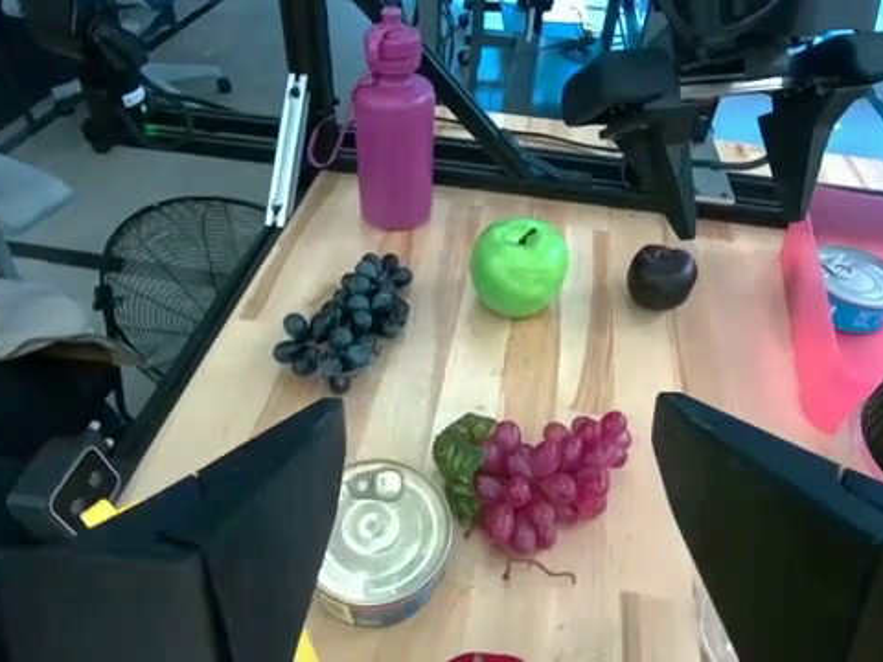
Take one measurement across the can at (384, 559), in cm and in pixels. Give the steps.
Real size ~ 8.7 cm
Endpoints: (368, 626), (407, 467)
Size in pixels = sqrt((407 - 368)**2 + (626 - 467)**2) = 164 px
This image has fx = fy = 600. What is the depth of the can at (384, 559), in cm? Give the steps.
Distance from the camera = focal length * real size / size in pixels = 600 * 8.7 / 164 = 31.8 cm
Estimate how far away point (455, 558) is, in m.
0.363
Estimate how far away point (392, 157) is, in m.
0.534
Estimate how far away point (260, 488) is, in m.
0.070
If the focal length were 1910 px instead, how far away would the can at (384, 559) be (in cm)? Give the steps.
Distance from the camera = focal length * real size / size in pixels = 1910 * 8.7 / 164 = 101.3 cm
